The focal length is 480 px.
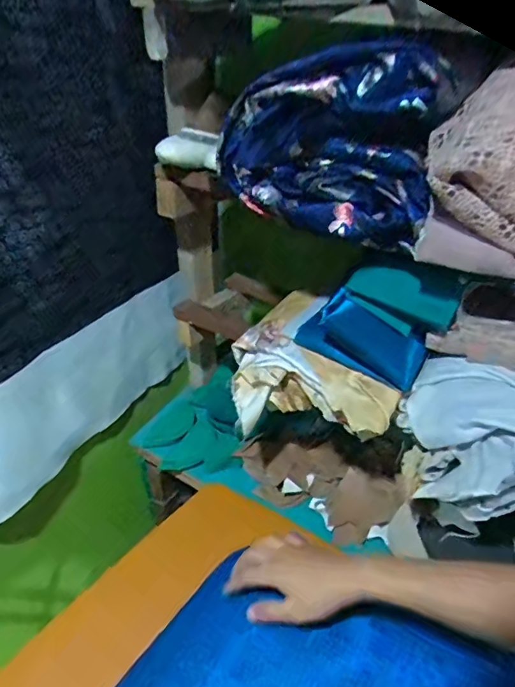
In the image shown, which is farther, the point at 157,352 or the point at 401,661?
the point at 157,352

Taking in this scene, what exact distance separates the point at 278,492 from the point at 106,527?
0.472m

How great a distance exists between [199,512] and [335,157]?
0.531 meters

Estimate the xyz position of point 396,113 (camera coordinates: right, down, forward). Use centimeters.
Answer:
(14.7, -24.4, 50.7)

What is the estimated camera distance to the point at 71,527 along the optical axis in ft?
3.376

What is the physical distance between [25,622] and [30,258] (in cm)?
74.6

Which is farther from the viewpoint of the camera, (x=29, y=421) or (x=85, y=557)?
(x=85, y=557)

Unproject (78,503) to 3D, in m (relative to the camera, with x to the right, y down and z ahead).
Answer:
(-0.389, 0.349, 1.039)

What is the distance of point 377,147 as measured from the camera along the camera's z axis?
0.535 m

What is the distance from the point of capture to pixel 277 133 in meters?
0.560

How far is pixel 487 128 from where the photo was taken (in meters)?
0.443

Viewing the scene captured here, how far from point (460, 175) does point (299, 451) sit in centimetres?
58.2

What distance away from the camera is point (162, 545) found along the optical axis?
2.377 feet

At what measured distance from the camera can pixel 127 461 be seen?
44.32 inches

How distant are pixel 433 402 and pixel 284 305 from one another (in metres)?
0.264

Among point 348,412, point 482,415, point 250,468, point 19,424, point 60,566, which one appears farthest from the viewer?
point 60,566

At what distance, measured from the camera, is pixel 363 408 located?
0.612 m

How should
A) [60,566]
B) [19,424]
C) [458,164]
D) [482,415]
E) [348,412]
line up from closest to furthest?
[458,164] < [482,415] < [348,412] < [19,424] < [60,566]

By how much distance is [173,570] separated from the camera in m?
0.721

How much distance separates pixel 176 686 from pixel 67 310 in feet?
1.723

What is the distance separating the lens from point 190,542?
725 mm

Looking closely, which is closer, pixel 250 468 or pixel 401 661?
pixel 401 661

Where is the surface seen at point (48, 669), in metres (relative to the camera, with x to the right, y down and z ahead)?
(-0.288, 0.448, 0.656)
